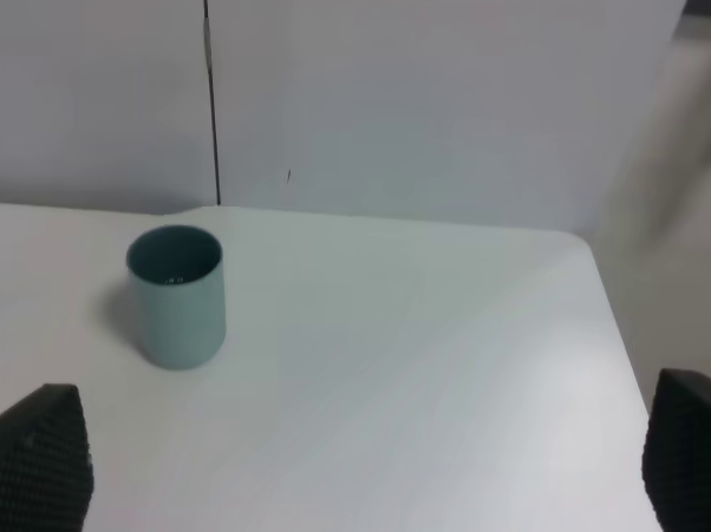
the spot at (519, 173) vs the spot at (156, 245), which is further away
The spot at (519, 173).
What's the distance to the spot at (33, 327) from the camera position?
~587 millimetres.
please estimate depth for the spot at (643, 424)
~568 millimetres.
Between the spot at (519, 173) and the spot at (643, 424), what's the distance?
~264 millimetres.
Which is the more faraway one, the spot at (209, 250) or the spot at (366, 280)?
The spot at (366, 280).
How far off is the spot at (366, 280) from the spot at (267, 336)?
~121 millimetres.
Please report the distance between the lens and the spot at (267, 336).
~603 millimetres.
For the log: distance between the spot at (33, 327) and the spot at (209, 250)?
~170 millimetres.
